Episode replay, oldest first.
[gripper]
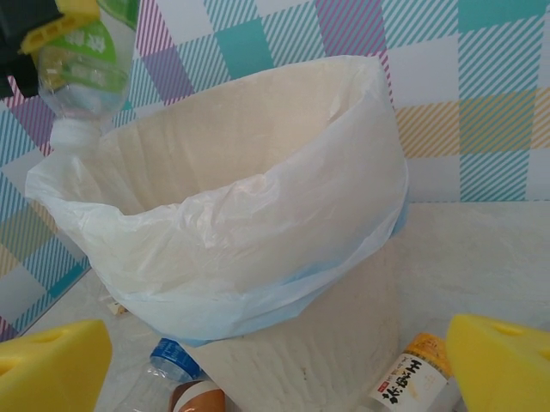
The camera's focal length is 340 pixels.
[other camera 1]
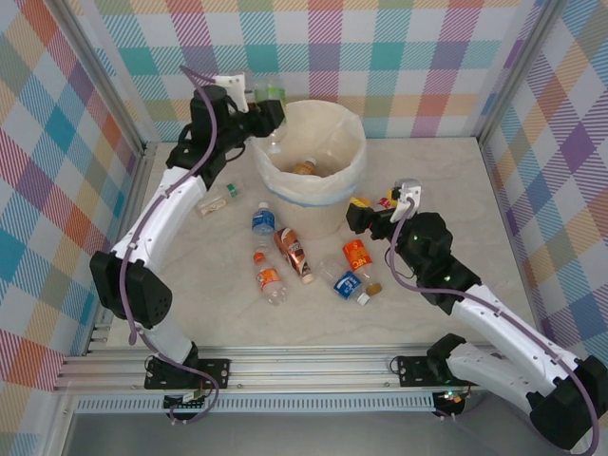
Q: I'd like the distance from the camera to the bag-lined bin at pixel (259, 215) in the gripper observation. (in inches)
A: 6.2 in
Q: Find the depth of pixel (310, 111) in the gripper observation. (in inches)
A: 14.2 in
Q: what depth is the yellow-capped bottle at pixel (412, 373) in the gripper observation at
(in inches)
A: 11.6 in
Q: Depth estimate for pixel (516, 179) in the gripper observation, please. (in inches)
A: 19.9 in
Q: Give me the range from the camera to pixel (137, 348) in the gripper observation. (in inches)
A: 19.7 in
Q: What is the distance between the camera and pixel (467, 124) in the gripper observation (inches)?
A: 19.2 in
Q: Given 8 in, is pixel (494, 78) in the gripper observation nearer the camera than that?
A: No
